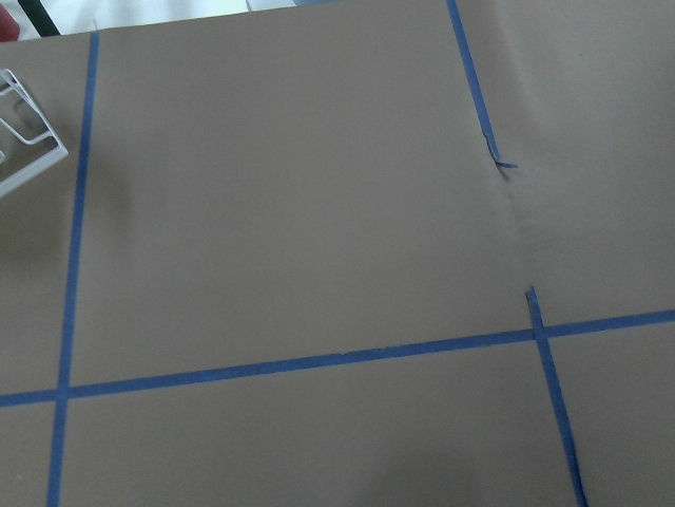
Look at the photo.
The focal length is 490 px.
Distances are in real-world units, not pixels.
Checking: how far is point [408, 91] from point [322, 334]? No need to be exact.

approximately 264 mm

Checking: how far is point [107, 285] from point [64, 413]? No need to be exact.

approximately 111 mm

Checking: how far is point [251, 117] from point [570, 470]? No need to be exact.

approximately 422 mm

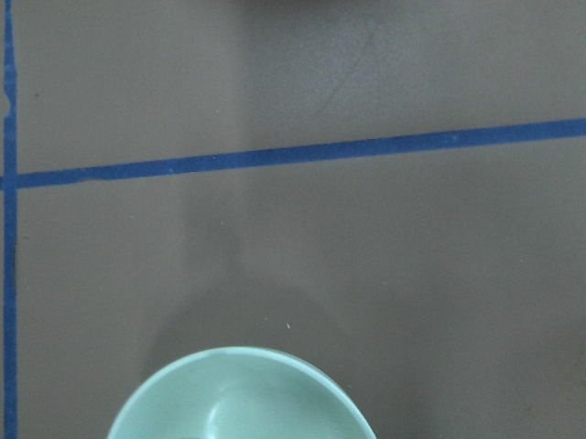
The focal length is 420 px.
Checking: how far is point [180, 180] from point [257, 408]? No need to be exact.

approximately 143 mm

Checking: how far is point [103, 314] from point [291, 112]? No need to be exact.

approximately 170 mm

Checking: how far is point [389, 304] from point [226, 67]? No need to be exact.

approximately 173 mm

